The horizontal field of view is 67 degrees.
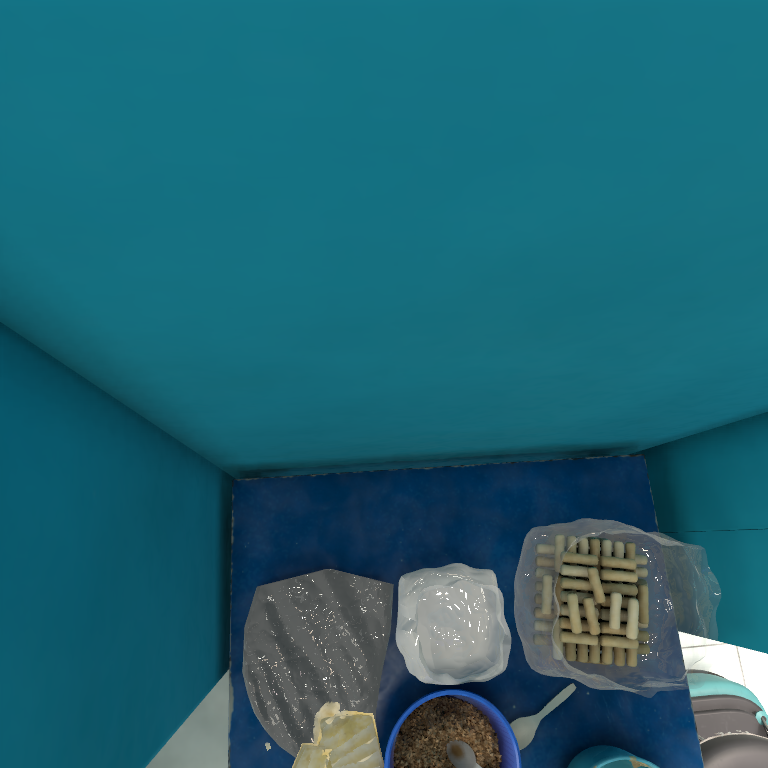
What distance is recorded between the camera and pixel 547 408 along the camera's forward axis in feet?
1.786

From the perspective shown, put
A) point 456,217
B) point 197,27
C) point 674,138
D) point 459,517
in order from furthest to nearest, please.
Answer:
1. point 459,517
2. point 456,217
3. point 674,138
4. point 197,27

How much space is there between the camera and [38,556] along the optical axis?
0.947ft

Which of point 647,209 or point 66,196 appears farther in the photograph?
point 647,209

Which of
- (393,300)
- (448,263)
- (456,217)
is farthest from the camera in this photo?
(393,300)

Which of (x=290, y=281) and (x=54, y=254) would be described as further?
(x=290, y=281)

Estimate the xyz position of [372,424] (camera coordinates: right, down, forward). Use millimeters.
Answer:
(-11, 39, 558)

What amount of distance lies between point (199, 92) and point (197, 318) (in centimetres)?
14.8

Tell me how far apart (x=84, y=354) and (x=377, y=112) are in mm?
235

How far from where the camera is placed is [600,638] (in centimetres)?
73.0

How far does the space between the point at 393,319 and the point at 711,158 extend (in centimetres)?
15.6

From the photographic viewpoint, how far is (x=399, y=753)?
26.28 inches

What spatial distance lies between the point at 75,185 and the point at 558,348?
283mm

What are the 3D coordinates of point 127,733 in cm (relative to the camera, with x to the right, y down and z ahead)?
(-17.7, 24.2, 39.7)

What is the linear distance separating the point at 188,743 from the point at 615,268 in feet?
4.420

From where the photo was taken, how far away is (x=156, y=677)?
1.524ft

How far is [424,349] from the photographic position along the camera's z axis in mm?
348

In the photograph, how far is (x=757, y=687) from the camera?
132.9 centimetres

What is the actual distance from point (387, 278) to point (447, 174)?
0.074 meters

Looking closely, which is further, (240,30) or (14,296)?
(14,296)

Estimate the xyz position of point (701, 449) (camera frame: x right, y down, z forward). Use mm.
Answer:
(425, 88, 769)

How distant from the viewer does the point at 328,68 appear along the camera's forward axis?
13.7 centimetres

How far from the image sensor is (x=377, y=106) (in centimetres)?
15.1
